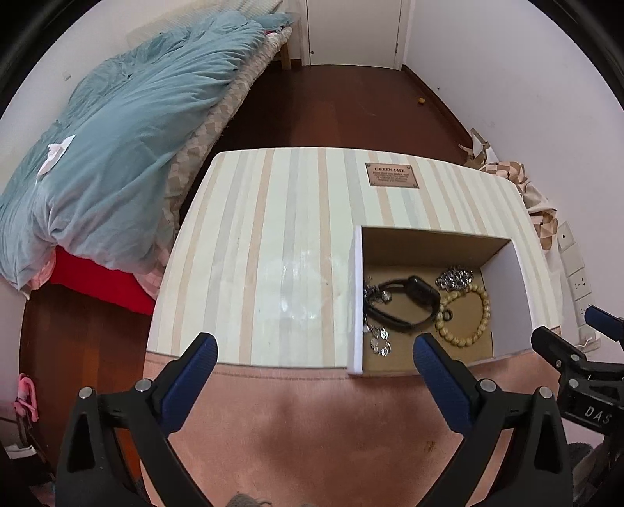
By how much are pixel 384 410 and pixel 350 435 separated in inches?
1.61

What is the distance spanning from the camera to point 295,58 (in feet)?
5.10

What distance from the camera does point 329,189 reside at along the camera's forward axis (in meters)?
0.31

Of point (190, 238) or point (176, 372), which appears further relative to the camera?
point (190, 238)

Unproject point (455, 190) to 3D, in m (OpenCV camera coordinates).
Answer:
(0.218, -0.114, 0.309)

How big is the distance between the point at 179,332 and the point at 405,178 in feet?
1.18

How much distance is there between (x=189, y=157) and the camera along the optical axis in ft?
1.28

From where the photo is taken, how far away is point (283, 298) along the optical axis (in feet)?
0.81

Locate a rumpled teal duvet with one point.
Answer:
(117, 156)

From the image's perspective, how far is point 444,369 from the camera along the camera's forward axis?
7.7 centimetres

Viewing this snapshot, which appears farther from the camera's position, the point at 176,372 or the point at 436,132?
the point at 436,132

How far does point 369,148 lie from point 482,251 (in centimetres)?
96.7

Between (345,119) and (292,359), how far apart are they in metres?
1.30

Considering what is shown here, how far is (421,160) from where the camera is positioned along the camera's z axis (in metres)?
0.34

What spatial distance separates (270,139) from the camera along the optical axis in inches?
42.21

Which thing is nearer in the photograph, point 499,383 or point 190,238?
point 499,383

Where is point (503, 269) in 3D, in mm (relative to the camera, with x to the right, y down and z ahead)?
(209, 6, 203)

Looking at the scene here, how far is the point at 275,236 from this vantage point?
28.0 cm
